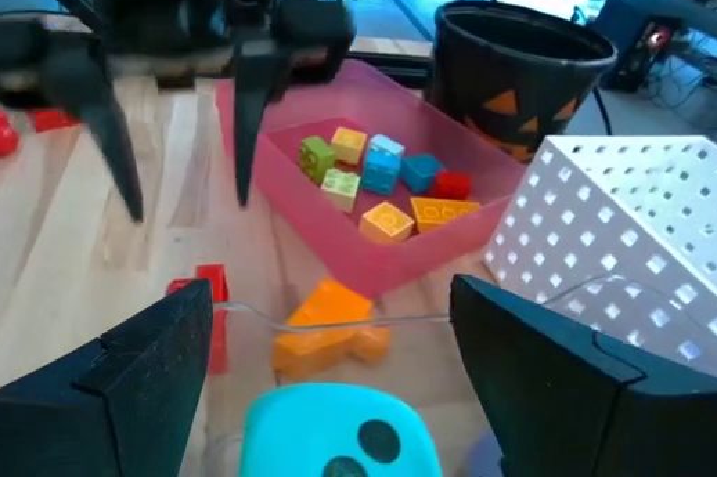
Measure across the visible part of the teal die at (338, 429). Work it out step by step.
True size ≈ 7.7 cm
Edges: (244, 429), (428, 429)
Size in the image = 428 − 244 = 184 px
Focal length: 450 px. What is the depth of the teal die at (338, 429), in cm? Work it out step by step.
Depth = focal length × true size ÷ size in the image = 450 × 7.7 ÷ 184 = 18.8 cm
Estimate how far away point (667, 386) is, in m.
0.058
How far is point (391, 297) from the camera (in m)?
0.349
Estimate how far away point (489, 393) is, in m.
0.091
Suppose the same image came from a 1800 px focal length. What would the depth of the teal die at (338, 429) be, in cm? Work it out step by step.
Depth = focal length × true size ÷ size in the image = 1800 × 7.7 ÷ 184 = 75.3 cm
